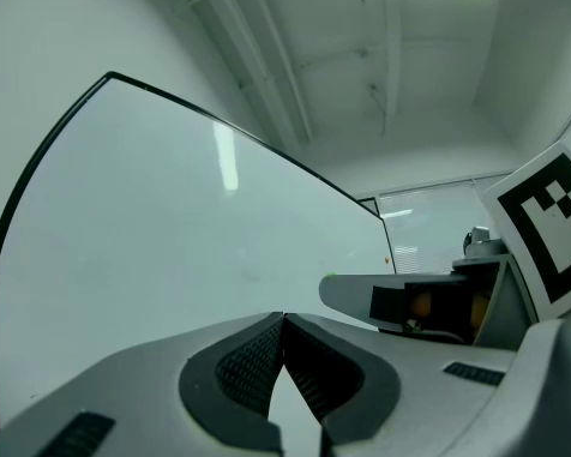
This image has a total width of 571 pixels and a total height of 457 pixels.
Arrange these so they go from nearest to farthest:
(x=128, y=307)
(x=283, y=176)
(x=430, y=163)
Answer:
(x=128, y=307) → (x=283, y=176) → (x=430, y=163)

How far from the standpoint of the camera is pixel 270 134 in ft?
7.803

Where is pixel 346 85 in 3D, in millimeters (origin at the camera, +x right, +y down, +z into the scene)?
(761, -1766, 1836)

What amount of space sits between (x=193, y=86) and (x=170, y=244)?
4.404 ft

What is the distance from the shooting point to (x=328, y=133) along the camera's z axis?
96.25 inches

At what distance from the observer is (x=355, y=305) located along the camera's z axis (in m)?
0.110

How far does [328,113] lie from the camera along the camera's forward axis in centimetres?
221.5

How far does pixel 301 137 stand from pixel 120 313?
2.754 meters

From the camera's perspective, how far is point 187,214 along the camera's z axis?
0.264 meters

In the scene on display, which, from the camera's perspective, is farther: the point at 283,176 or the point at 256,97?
the point at 256,97

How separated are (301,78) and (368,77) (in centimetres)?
83.7

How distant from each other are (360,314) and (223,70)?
84.87 inches

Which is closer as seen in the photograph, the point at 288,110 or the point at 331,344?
the point at 331,344

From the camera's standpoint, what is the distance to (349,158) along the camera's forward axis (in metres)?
2.215

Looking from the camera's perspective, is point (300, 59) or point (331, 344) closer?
point (331, 344)

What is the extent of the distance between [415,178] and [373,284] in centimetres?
237.2

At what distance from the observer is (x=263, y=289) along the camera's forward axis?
313 millimetres

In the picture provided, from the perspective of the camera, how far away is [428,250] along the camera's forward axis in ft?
5.228

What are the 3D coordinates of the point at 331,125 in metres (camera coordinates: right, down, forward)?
(0.681, -1.506, 2.392)

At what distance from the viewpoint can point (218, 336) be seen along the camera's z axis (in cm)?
7.5

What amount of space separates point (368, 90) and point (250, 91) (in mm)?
1503

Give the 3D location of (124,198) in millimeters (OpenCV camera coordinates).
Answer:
(-228, -42, 203)

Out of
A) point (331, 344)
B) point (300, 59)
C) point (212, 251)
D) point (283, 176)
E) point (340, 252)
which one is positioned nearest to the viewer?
point (331, 344)
